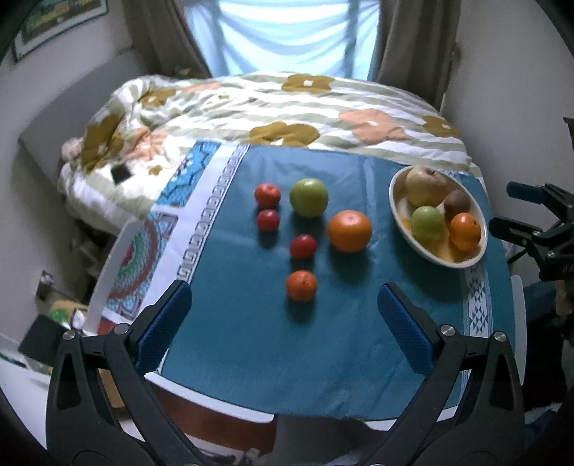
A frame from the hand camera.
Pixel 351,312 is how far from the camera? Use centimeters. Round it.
Around 24 centimeters.
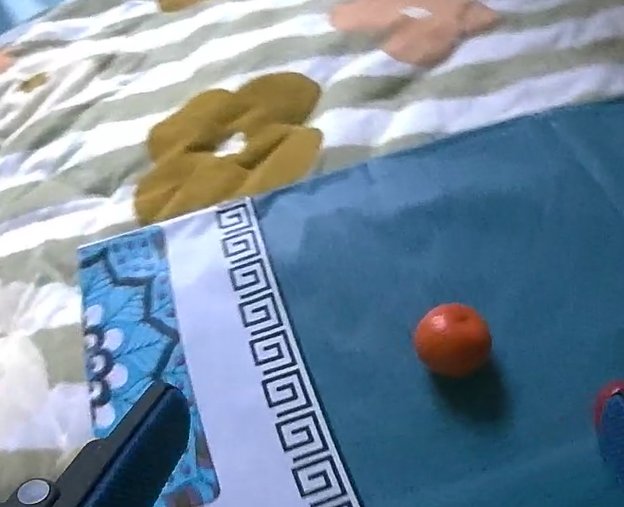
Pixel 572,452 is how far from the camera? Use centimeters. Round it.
Around 20 centimeters.
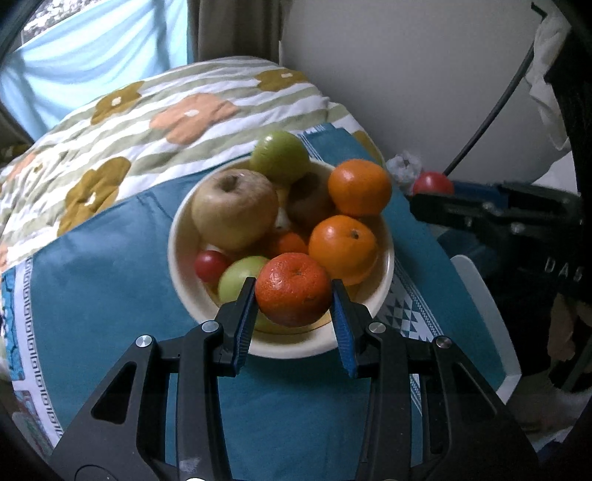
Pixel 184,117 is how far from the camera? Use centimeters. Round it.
Around 59 centimeters.
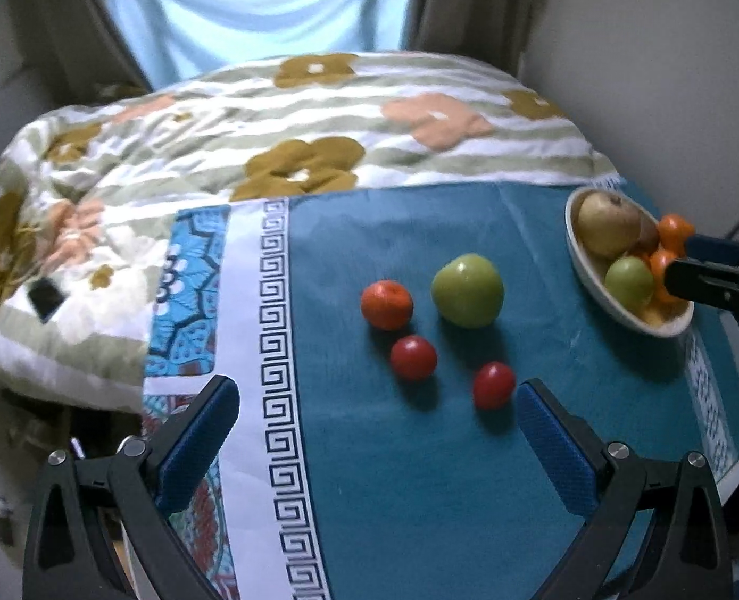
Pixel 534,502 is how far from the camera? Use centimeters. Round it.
Around 18 centimeters.
